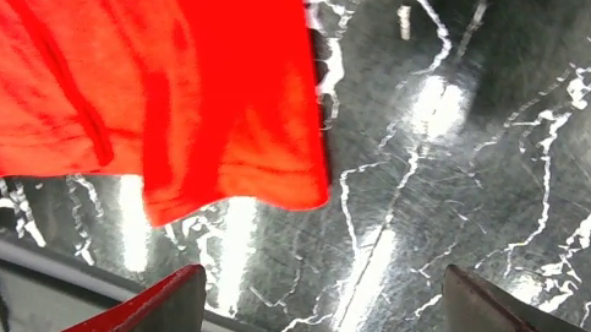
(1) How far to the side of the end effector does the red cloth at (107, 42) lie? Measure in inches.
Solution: 3.5 inches to the left
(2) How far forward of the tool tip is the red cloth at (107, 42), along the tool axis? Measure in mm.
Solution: ~100 millimetres
